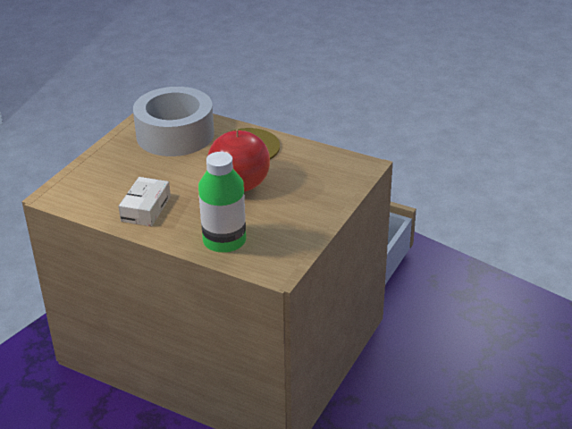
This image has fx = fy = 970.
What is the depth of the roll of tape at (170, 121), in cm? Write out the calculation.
Real size: about 10.9 cm
Edge pixels: (135, 124), (213, 118)
Size in the image = sqrt((213 - 135)^2 + (124 - 118)^2) = 78 px
Distance from the camera = focal length * real size / size in the image = 970 * 10.9 / 78 = 135.6 cm
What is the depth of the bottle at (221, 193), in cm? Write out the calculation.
Real size: about 12.5 cm
Edge pixels: (219, 152), (224, 252)
Size in the image = sqrt((224 - 219)^2 + (252 - 152)^2) = 100 px
Distance from the camera = focal length * real size / size in the image = 970 * 12.5 / 100 = 121.2 cm
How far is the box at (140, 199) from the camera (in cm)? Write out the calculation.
Real size: about 4.8 cm
Edge pixels: (128, 191), (160, 211)
Size in the image = sqrt((160 - 128)^2 + (211 - 191)^2) = 38 px
Distance from the camera = focal length * real size / size in the image = 970 * 4.8 / 38 = 122.5 cm
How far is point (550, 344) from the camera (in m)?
1.447
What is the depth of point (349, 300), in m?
1.316
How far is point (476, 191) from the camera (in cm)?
333.1
